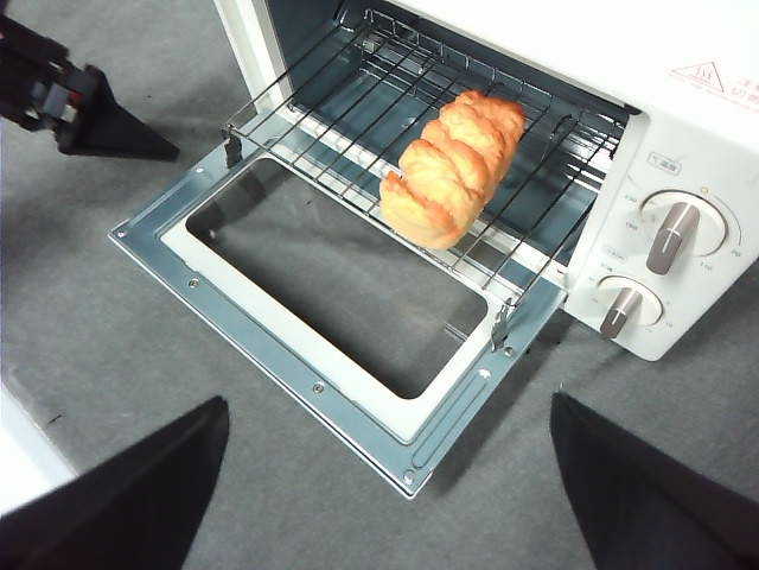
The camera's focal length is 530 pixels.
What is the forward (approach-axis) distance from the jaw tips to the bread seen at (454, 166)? 0.212 metres along the approach axis.
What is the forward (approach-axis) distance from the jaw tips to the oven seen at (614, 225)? 0.155 metres along the approach axis.
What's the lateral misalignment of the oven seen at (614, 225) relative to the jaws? Estimate: 0.112 metres to the right.
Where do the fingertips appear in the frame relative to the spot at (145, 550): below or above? The fingertips appear above the spot at (145, 550) in the frame.
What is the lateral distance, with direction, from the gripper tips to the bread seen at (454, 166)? From here, 0.038 metres to the right.
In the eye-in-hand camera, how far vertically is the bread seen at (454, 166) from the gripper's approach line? About 0.022 metres up.
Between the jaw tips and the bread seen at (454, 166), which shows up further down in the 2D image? In the 2D image, the jaw tips appear further down.
